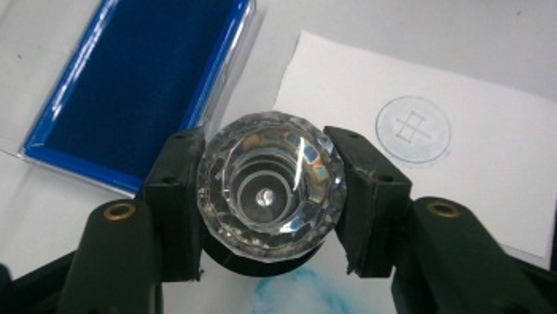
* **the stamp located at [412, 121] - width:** 4 centimeters.
